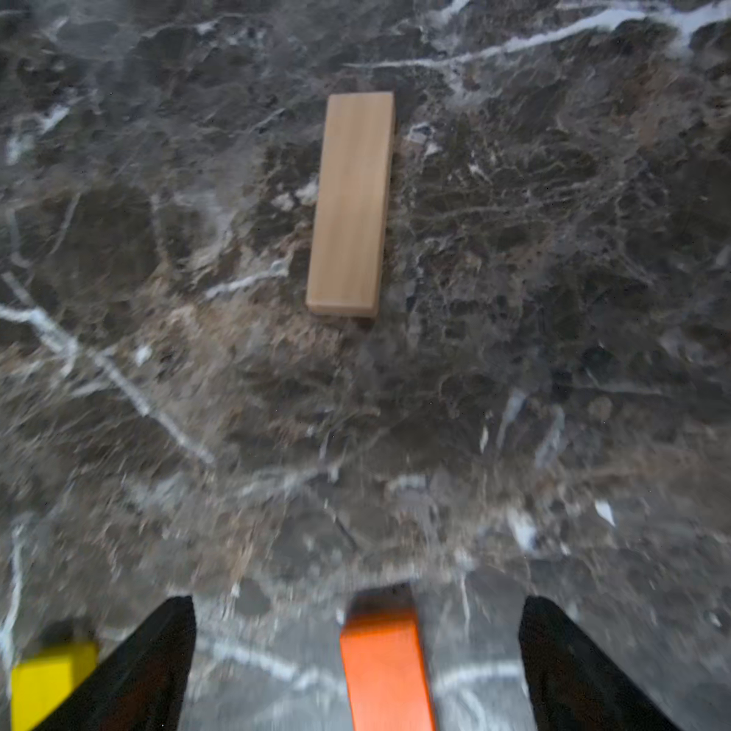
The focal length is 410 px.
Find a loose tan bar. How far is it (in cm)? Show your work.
Pixel: (351, 203)
Edges: (340, 316), (361, 92)
Apparent size = √((361 − 340)² + (316 − 92)²) = 225 px
Real size ≈ 9.2 cm
Depth = focal length × real size / apparent size = 410 × 9.2 / 225 = 16.8 cm
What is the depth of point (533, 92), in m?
0.182
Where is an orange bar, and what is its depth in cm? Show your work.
Pixel: (384, 672)
Edges: (346, 681), (425, 668)
Apparent size = √((425 − 346)² + (681 − 668)²) = 80 px
Real size ≈ 2.9 cm
Depth = focal length × real size / apparent size = 410 × 2.9 / 80 = 14.9 cm
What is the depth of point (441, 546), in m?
0.164
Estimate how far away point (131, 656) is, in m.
0.072
